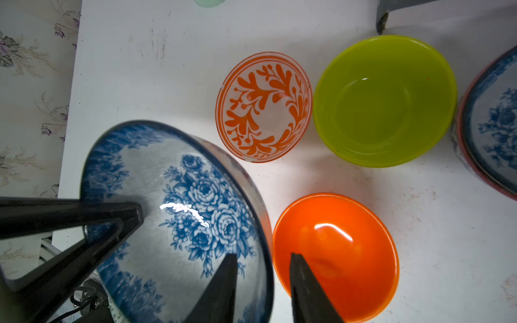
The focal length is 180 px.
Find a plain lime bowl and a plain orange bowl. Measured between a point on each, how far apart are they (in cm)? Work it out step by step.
Plain lime bowl: pixel (385, 103), depth ~ 19.5 cm
Plain orange bowl: pixel (327, 228), depth ~ 21.2 cm
Offset across the image ~ 14.2 cm
Depth offset = 21.2 - 19.5 = 1.7 cm
Distance = sqrt(offset across the image**2 + depth offset**2) = sqrt(14.2**2 + 1.7**2) = 14.3 cm
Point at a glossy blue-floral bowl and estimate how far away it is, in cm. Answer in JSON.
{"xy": [176, 255], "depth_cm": 12.4}
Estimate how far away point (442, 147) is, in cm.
18.6
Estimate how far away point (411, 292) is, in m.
0.191
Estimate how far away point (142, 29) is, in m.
0.358
